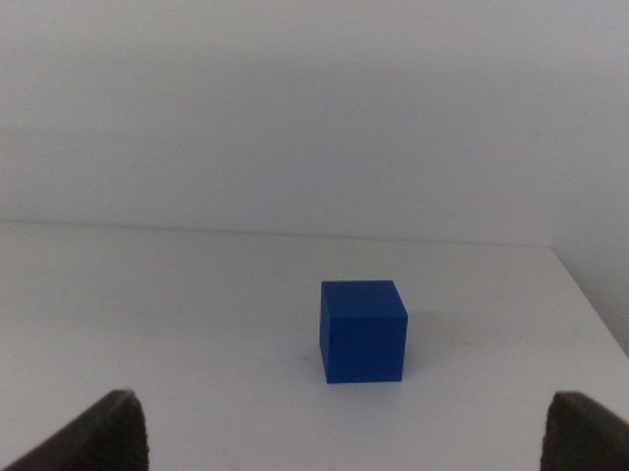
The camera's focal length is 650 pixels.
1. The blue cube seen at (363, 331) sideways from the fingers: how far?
right by 2.6cm
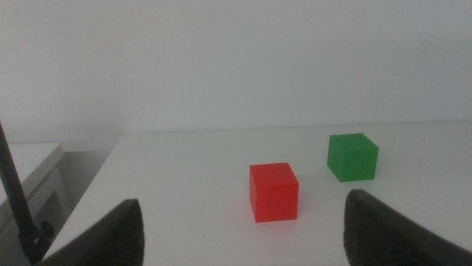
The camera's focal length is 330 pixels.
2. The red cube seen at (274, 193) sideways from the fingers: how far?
right by 4.0cm
